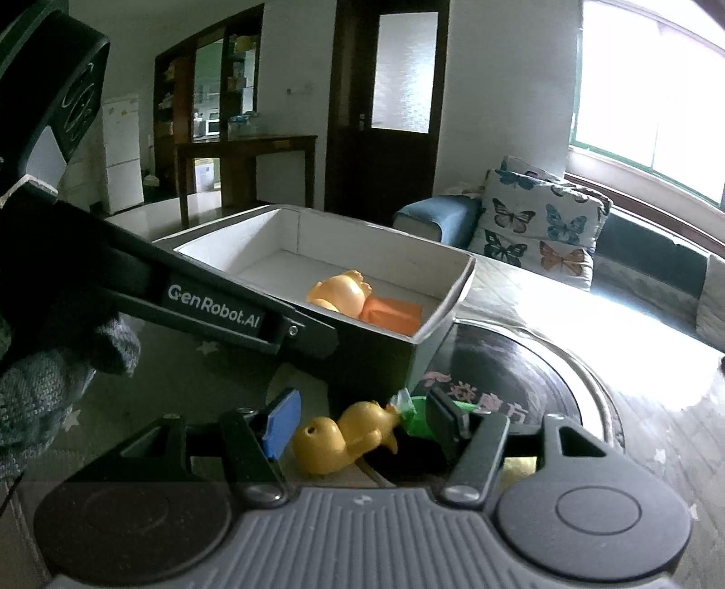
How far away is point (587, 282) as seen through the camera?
4.179 feet

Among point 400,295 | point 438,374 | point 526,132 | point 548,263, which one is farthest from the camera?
point 526,132

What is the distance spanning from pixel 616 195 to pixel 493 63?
1.12m

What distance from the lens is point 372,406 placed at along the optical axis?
0.22m

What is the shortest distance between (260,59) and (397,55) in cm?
121.0

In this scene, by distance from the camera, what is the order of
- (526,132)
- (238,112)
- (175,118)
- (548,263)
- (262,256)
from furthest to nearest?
(175,118) > (238,112) > (526,132) > (548,263) > (262,256)

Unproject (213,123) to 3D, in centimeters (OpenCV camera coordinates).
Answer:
(-190.9, -244.6, 355.4)

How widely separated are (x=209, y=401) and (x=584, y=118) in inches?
110.98

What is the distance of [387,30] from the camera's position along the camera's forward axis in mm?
1919

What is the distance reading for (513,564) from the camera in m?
0.04

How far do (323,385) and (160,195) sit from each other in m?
4.44

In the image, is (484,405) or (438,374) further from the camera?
(438,374)

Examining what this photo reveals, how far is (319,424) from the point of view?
201 mm

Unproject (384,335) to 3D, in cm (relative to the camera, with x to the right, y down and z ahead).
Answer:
(1.6, 1.5, 23.0)

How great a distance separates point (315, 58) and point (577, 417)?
2766mm

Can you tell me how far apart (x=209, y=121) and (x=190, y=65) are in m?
0.89

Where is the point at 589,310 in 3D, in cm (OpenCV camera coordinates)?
(35.5, -0.5, 44.1)

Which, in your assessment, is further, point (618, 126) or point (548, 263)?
point (618, 126)

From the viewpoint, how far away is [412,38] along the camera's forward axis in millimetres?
1888

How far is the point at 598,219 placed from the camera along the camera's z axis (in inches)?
50.29

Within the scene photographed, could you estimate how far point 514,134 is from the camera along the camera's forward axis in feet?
5.31

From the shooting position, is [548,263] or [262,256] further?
[548,263]

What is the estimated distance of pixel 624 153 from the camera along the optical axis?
172.2 cm
